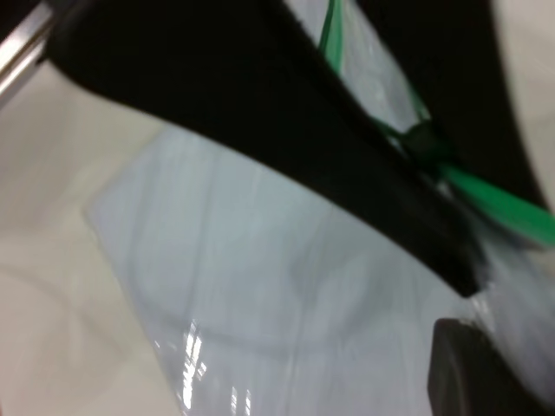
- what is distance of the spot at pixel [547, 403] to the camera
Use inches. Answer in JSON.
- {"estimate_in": 4.2}
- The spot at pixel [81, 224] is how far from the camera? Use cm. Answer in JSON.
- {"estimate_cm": 36.3}
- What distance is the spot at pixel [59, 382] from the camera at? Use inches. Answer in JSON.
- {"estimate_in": 13.1}
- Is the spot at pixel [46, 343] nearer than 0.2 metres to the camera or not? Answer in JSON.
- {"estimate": false}
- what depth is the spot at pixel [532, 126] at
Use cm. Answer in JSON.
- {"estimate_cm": 25.1}
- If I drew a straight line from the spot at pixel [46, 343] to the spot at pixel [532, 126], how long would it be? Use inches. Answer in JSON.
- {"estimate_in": 12.3}
